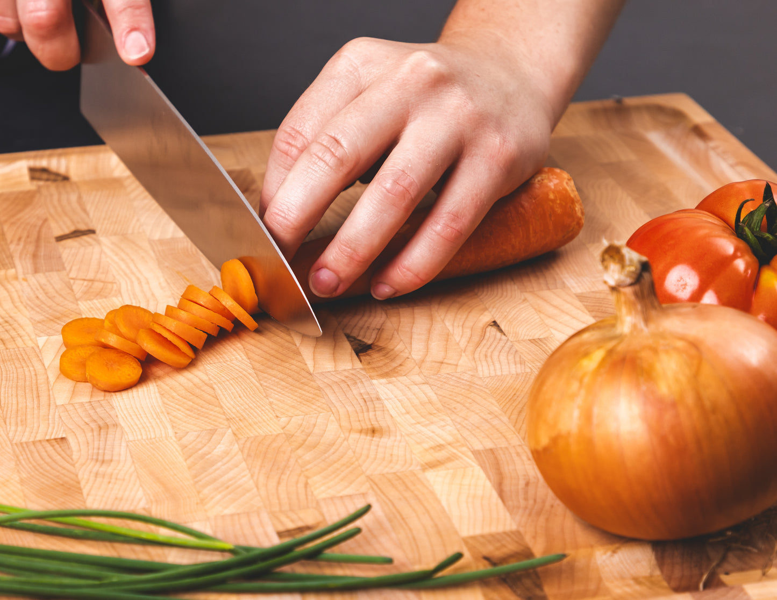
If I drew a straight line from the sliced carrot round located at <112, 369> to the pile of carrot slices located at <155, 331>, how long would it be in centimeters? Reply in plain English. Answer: About 2.5 cm, straight-line.
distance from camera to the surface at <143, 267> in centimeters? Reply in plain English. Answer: Roughly 53.6 cm.
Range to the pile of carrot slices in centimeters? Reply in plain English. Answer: 48.4 cm or so.
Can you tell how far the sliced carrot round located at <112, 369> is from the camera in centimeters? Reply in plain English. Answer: It's about 46.7 cm away.
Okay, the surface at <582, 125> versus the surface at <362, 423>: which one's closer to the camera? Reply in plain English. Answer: Closer: the surface at <362, 423>
